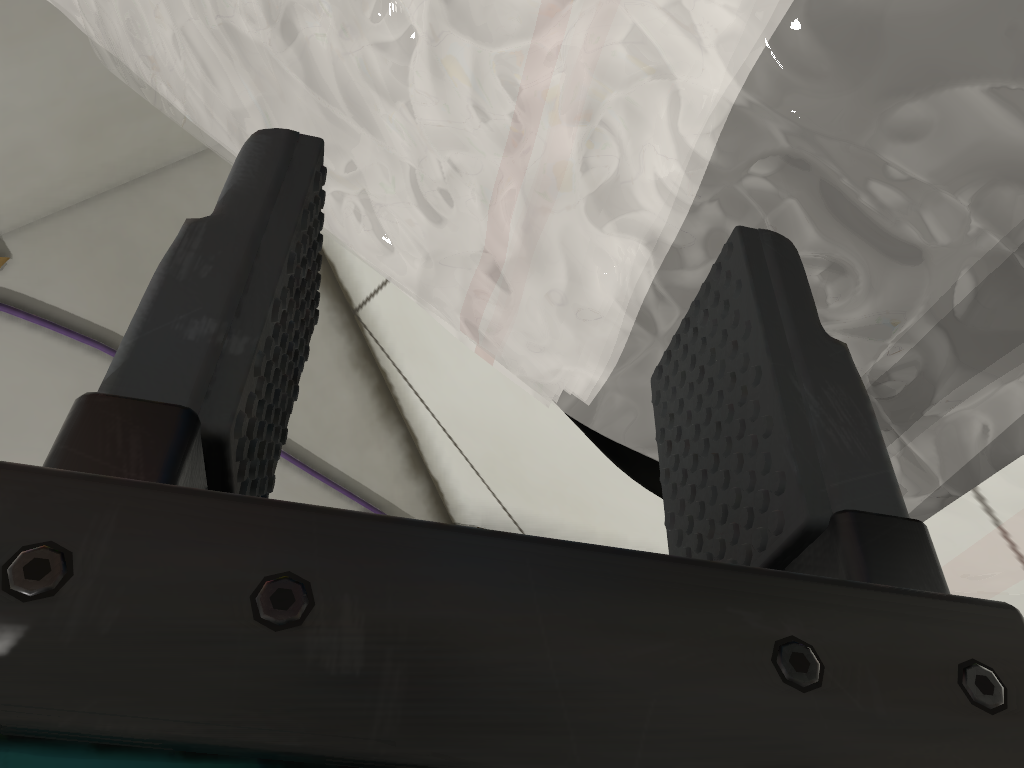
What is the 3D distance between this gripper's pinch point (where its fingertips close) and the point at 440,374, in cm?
55.9

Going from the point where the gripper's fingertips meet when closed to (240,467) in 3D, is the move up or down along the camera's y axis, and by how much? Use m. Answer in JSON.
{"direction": "down", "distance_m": 0.027}

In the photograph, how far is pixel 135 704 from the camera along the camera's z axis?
54 mm

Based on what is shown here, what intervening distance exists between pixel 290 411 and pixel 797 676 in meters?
0.081

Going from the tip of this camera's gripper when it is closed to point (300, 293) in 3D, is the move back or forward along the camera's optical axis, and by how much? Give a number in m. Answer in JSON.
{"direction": "back", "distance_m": 0.022}

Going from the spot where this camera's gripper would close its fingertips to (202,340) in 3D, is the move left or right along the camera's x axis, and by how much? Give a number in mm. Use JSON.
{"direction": "left", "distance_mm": 32}

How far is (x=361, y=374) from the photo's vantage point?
72.7 cm

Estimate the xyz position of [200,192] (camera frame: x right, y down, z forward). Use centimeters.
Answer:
(-24.1, -14.8, 61.2)

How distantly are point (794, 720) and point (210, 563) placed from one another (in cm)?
4.8

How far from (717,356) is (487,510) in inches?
25.83

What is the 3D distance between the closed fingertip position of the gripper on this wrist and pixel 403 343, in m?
0.572

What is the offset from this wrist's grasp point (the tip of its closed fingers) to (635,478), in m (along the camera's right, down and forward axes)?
(0.033, 0.043, 0.078)

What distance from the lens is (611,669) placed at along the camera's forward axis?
6.4 centimetres

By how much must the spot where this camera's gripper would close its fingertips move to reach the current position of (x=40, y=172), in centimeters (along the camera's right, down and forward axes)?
(-29.8, -11.6, 37.2)

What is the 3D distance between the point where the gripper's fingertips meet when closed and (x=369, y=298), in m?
0.575

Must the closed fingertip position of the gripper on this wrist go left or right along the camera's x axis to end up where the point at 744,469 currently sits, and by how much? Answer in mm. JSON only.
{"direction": "right", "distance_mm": 31}

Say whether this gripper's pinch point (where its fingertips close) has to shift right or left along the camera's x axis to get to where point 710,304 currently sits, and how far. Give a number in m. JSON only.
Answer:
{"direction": "right", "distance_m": 0.031}

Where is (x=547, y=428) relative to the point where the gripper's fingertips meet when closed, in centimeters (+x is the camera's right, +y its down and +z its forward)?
(2.9, 5.4, 50.4)

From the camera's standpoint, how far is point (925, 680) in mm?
69

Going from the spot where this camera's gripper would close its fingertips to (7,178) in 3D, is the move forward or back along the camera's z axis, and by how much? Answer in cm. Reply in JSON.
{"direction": "forward", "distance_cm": 35.5}
